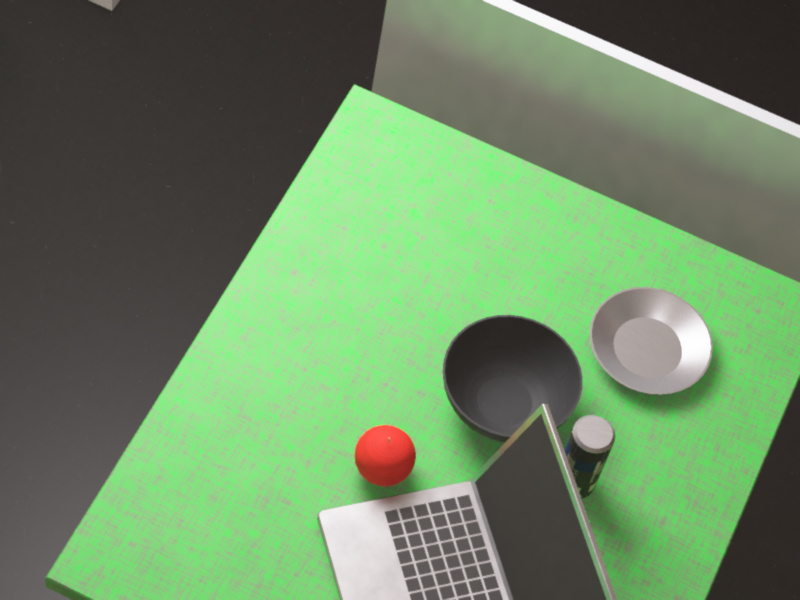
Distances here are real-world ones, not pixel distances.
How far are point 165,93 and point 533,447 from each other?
1748 millimetres

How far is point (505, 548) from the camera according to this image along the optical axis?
8.501ft

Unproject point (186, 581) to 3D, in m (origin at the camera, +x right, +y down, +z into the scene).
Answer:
(-0.260, 0.342, 2.559)

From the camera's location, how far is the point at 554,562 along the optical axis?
8.213 ft

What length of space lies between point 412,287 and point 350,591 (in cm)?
45.9

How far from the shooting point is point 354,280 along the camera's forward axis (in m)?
2.817

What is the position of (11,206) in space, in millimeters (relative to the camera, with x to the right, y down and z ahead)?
(-720, -173, 3899)

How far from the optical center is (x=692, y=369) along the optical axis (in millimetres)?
2787

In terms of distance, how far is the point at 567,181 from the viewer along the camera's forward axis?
2.945 m

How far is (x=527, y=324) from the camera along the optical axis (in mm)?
2736

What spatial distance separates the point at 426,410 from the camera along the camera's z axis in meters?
2.724

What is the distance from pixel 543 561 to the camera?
252.2 cm

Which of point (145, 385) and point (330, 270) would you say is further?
point (145, 385)

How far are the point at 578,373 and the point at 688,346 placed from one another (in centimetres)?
19.7

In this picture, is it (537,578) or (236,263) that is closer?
(537,578)

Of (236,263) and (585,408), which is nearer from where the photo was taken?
(585,408)

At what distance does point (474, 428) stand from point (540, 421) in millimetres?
138

